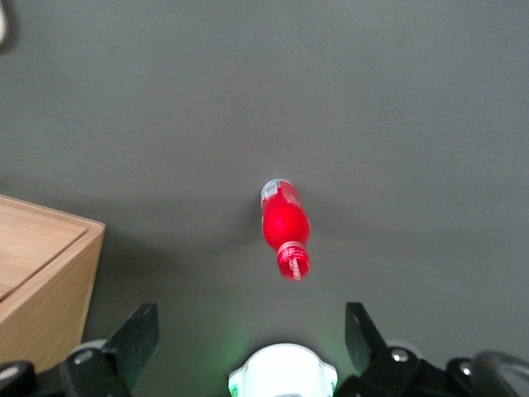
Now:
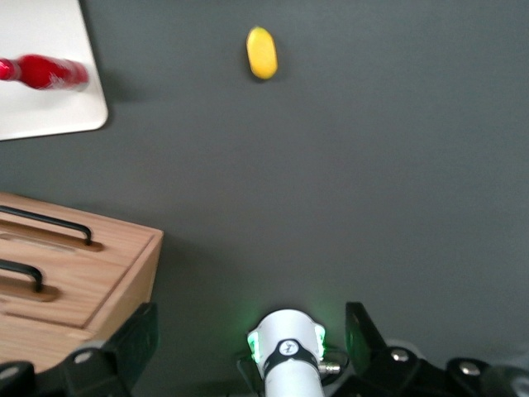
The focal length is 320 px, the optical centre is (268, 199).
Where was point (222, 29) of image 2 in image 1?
out of view
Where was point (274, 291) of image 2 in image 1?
[267, 317]
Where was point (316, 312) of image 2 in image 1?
[324, 347]
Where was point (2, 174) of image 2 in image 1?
out of view
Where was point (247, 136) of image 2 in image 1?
[239, 83]
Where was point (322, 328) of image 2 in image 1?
[334, 371]
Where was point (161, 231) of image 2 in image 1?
[102, 225]
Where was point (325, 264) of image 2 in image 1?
[343, 282]
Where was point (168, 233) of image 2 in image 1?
[112, 228]
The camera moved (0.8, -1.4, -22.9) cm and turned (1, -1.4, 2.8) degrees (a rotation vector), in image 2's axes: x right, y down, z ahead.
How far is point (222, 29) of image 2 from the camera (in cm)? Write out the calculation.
Same point in image 1: out of view, so can't triangulate
Estimated depth: about 57.0 cm
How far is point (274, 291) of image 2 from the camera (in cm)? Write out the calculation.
Same point in image 1: (267, 317)
Lens distortion: small
Corrected for the turn = (267, 317) rotated by (-1, 1.4, -2.8) degrees = (281, 323)
Parallax in y = 323 - 291 = 32 px
Pixels from centre = 323 - 199 = 124 px
Depth = (focal length * move down - pixels from centre * move ahead) / parallax = (320 * (-1.4) - 124 * (-22.9)) / 32 = (-448 - (-2839.6)) / 32 = 2391.6 / 32 = 74.7 cm
